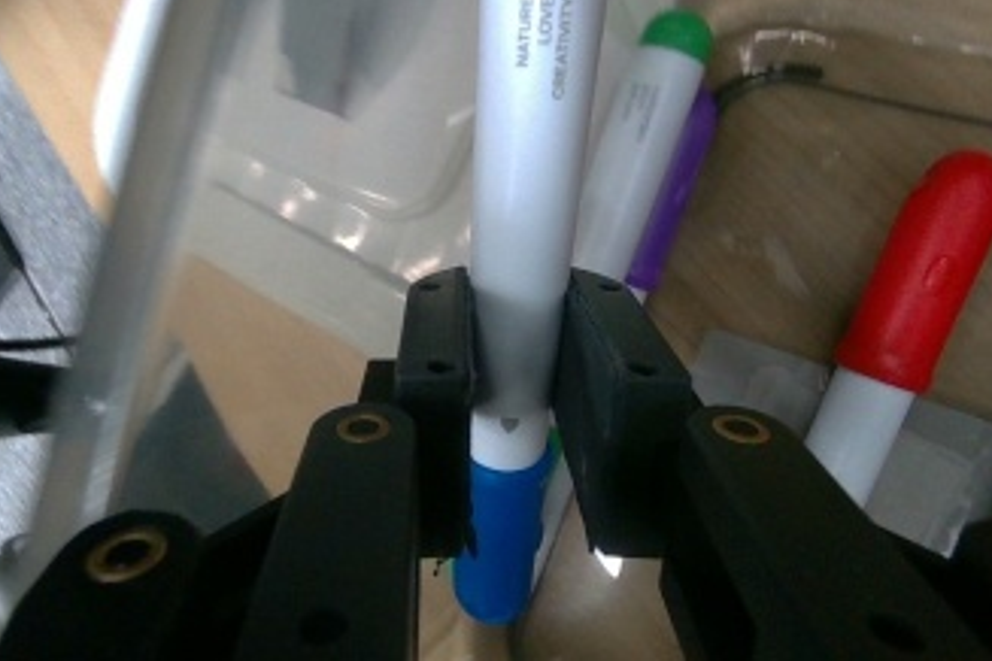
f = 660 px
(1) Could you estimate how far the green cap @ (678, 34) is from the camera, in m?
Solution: About 0.131 m.
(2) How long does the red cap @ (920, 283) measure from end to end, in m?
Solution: About 0.047 m.
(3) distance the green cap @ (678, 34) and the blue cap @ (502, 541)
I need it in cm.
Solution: About 10.4 cm.
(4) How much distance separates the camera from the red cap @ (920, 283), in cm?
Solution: About 12.8 cm.
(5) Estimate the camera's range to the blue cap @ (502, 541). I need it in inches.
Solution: About 4.7 in.
